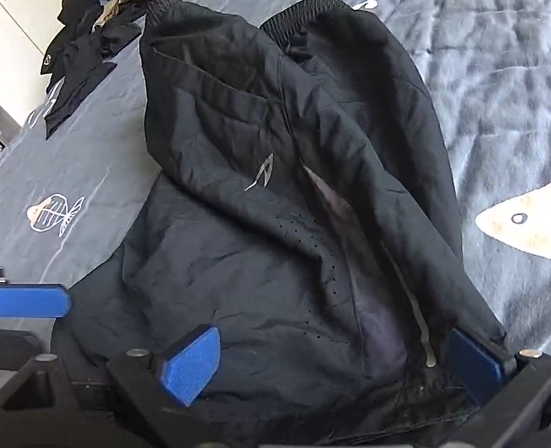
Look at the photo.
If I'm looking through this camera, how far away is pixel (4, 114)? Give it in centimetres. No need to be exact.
I'd estimate 180 cm.
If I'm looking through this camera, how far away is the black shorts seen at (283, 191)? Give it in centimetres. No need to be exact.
I'd estimate 25 cm.
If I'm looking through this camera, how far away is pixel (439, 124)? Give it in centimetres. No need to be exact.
I'd estimate 24 cm.
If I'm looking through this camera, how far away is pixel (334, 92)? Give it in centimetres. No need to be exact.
I'd estimate 31 cm.
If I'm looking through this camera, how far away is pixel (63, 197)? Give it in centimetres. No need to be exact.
I'd estimate 48 cm.
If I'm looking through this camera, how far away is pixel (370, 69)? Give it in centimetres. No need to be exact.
I'd estimate 29 cm.
